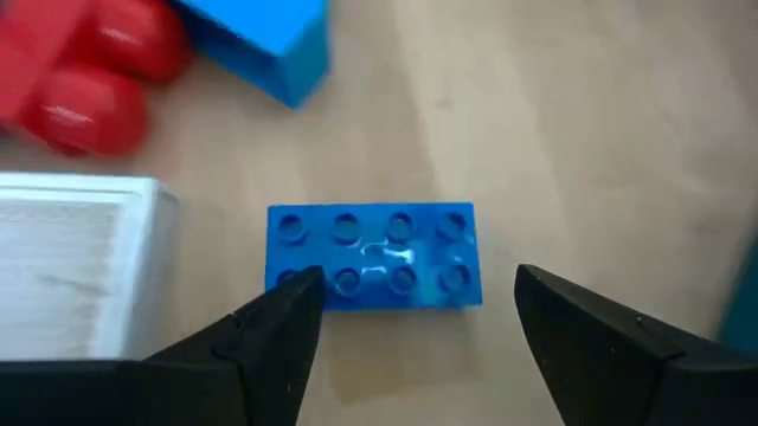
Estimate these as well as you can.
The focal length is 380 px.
Suppose wrapping paper unrolled sideways across the frame reached the card pack at (71, 272) first and the flat blue brick at (373, 253) second. Which edge, right or left, did it start at?
=> left
To crop this photo so the card pack at (71, 272) stays in but the flat blue brick at (373, 253) is cut off, which side should I trim from, left or right?
=> right
